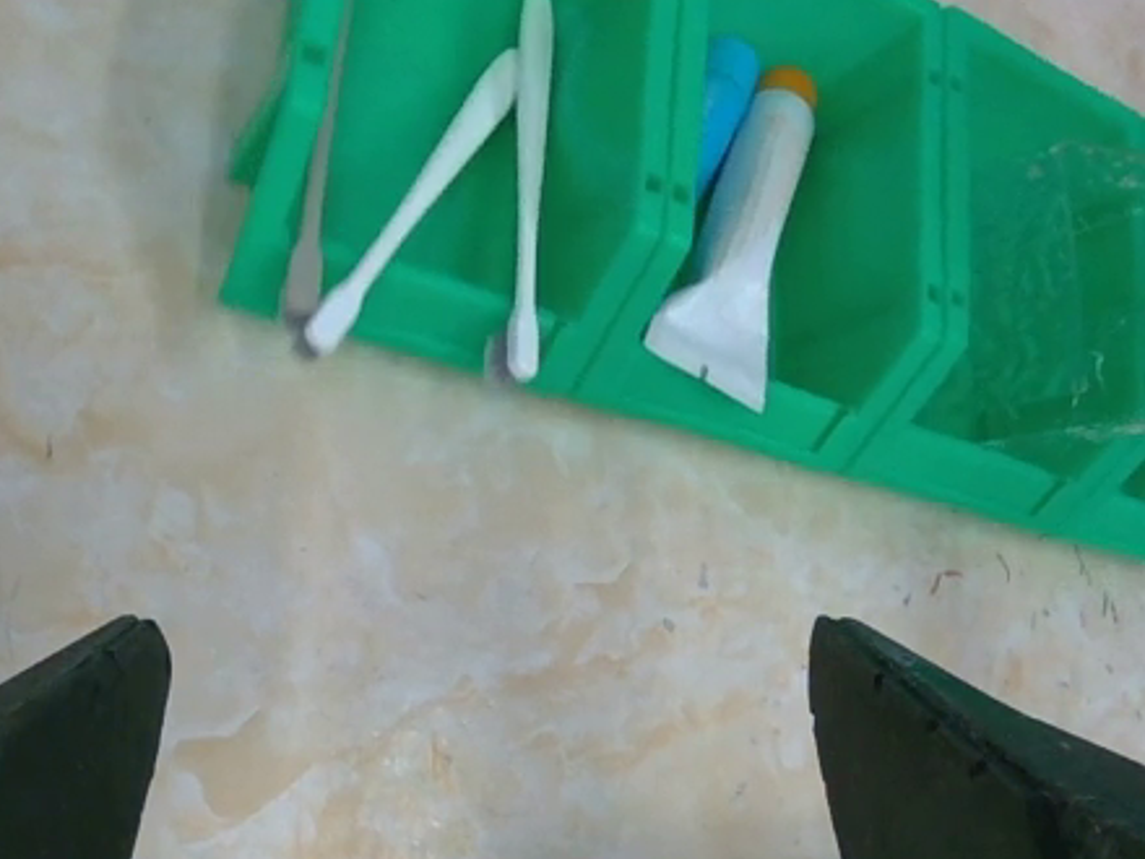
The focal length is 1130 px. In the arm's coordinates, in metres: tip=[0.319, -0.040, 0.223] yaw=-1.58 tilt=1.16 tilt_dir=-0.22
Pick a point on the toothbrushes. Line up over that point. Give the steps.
Toothbrushes: at (454, 165)
Going straight down, the gripper lands at: (178, 723)
Offset right in the picture ≈ 0.074 m
Offset up in the picture ≈ 0.186 m
Picture right, in the arm's axes = (cos(yaw), sin(yaw)) = (cos(-1.58), sin(-1.58)) = (-0.009, -1.000)
Picture up, in the arm's axes = (-sin(yaw), cos(yaw)) = (1.000, -0.009)
Move = offset right · picture right + offset up · picture up = 0.074 · (-0.009, -1.000) + 0.186 · (1.000, -0.009) = (0.185, -0.076) m
Goal = tip + move = (0.319, -0.040) + (0.185, -0.076) = (0.504, -0.116) m
Length of the move = √(0.185² + (-0.076)²) = 0.200 m
Lined up before moving (within 0.02 m)? 0.200 ≥ 0.02, so no
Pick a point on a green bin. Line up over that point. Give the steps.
Green bin: at (883, 402)
Going straight down, the gripper lands at: (178, 723)
Offset right in the picture ≈ 0.235 m
Offset up in the picture ≈ 0.117 m
Picture right, in the arm's axes = (cos(yaw), sin(yaw)) = (cos(-1.58), sin(-1.58)) = (-0.009, -1.000)
Picture up, in the arm's axes = (-sin(yaw), cos(yaw)) = (1.000, -0.009)
Move = offset right · picture right + offset up · picture up = 0.235 · (-0.009, -1.000) + 0.117 · (1.000, -0.009) = (0.115, -0.236) m
Goal = tip + move = (0.319, -0.040) + (0.115, -0.236) = (0.434, -0.276) m
Length of the move = √(0.115² + (-0.236)²) = 0.263 m
Lined up before moving (within 0.02 m)? 0.263 ≥ 0.02, so no
